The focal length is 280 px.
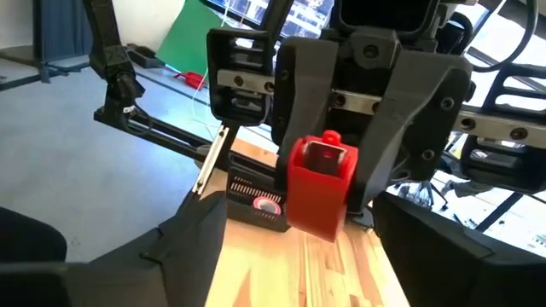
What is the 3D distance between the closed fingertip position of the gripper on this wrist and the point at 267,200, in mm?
483

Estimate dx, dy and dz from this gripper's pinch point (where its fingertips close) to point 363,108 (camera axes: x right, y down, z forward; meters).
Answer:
(0.033, -0.041, 0.033)

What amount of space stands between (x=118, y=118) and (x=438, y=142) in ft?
2.110

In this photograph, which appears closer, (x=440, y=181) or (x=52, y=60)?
(x=52, y=60)

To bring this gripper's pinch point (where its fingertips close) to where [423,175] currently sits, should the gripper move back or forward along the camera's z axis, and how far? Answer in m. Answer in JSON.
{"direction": "forward", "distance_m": 0.029}

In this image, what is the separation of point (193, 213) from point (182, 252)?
17 mm

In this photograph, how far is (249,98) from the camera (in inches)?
7.07

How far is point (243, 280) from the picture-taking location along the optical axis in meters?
0.437

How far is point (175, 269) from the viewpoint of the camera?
6.4 centimetres

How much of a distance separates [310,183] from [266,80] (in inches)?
3.72

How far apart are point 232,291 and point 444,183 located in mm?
3184

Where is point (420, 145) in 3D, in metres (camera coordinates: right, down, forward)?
(0.068, -0.004, 0.133)

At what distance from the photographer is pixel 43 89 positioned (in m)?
1.996

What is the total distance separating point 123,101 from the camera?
596 millimetres

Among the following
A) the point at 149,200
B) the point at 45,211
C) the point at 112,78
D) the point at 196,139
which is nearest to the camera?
the point at 112,78

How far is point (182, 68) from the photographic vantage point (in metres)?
3.120

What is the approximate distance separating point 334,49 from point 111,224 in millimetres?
1509

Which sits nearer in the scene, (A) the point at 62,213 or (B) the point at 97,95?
(A) the point at 62,213

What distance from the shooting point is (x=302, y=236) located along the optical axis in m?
0.580

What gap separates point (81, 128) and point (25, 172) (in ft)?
1.744

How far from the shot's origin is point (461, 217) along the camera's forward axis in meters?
3.198

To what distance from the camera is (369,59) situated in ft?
0.459

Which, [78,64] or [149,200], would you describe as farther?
[78,64]

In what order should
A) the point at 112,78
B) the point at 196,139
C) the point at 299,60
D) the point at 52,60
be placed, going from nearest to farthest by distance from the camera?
the point at 299,60, the point at 112,78, the point at 196,139, the point at 52,60

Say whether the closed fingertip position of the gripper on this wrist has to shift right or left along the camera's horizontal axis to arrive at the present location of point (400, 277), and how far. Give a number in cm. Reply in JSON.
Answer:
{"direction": "right", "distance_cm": 2.8}

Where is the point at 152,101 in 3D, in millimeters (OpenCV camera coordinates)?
(-1139, -464, 2464)

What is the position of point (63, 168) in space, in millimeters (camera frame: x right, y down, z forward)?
(-1171, 84, 1481)
